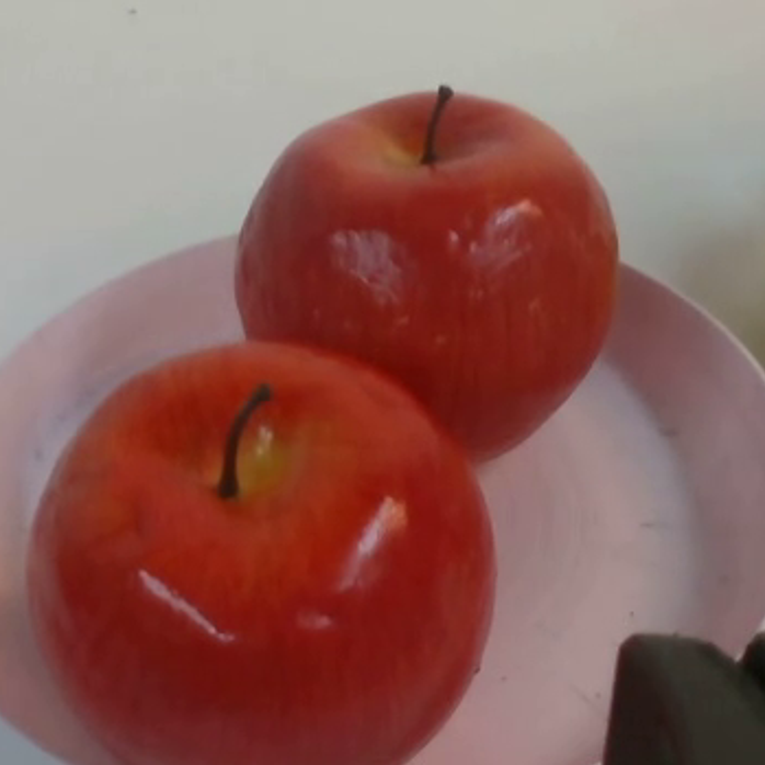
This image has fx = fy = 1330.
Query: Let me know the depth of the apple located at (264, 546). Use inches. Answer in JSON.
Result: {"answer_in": 8.2}
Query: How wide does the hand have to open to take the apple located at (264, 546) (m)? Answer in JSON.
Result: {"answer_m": 0.081}
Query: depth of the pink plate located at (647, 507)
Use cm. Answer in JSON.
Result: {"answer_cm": 29.0}
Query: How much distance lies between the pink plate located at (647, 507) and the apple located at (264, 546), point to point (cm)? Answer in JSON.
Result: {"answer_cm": 11.9}
